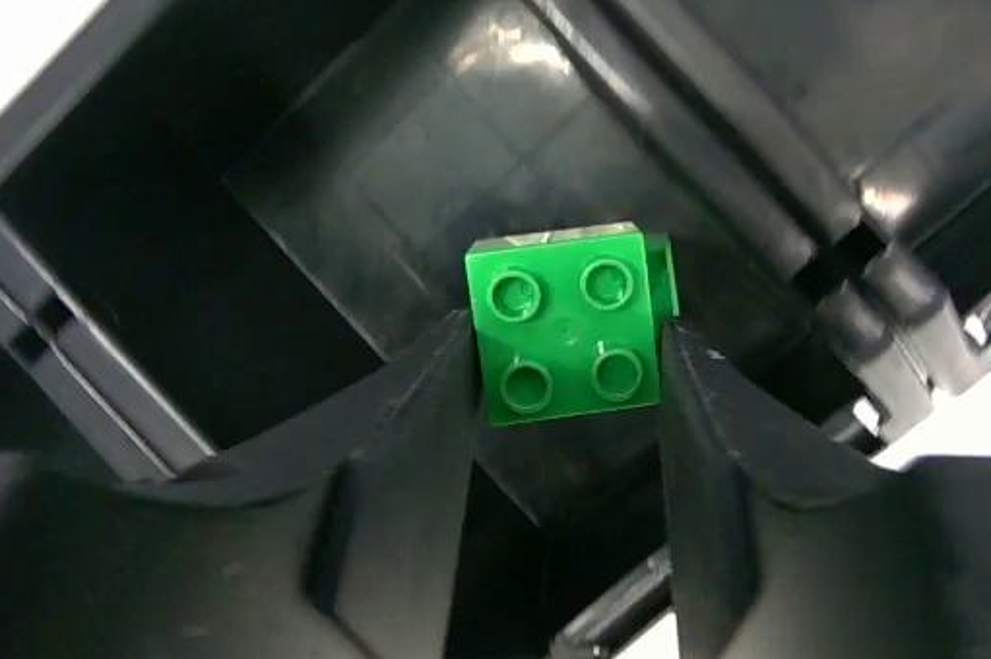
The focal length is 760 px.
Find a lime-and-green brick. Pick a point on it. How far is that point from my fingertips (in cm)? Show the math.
Where the fingertips would meet: at (565, 331), depth ~ 14.9 cm
Lime-and-green brick: at (573, 305), depth ~ 13.7 cm
Forward = object depth - fingertip depth = 13.7 - 14.9 = -1.2 cm
Right of the fingertips ~ 0.2 cm
Down from the fingertips ~ -0.6 cm
Distance = sqrt(forward**2 + right**2 + down**2) = sqrt((-1.2)**2 + 0.2**2 + (-0.6)**2) = 1.4 cm
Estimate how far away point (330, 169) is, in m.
0.212
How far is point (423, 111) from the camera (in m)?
0.208
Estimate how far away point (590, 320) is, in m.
0.137
